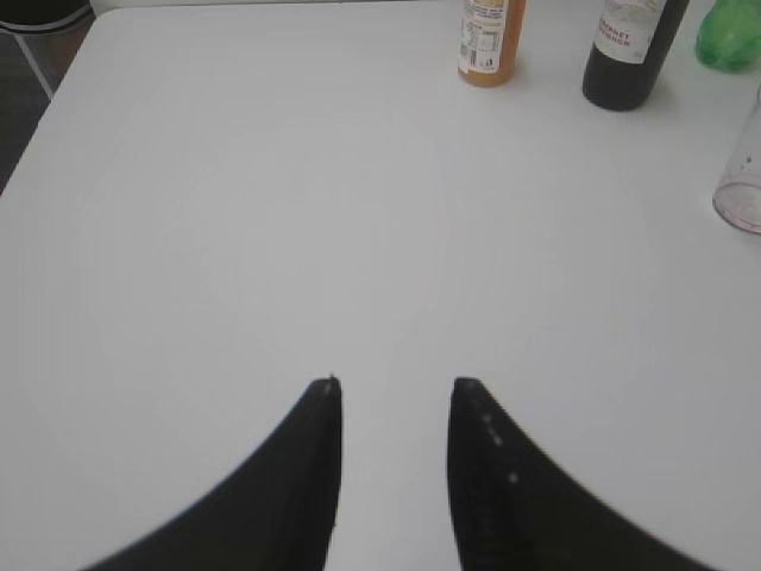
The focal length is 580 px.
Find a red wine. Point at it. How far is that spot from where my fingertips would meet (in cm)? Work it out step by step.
Where the fingertips would meet: pixel (394, 426), depth ~ 12.0 cm
Red wine: pixel (637, 29), depth ~ 45.0 cm
Ahead = object depth - fingertip depth = 45.0 - 12.0 = 33.0 cm
Right of the fingertips ~ 19.1 cm
Down from the fingertips ~ -21.6 cm
Total distance = sqrt(ahead**2 + right**2 + down**2) = sqrt(33.0**2 + 19.1**2 + (-21.6)**2) = 43.8 cm
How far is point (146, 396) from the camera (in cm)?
34.9
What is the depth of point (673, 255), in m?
0.416
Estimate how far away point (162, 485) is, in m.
0.318
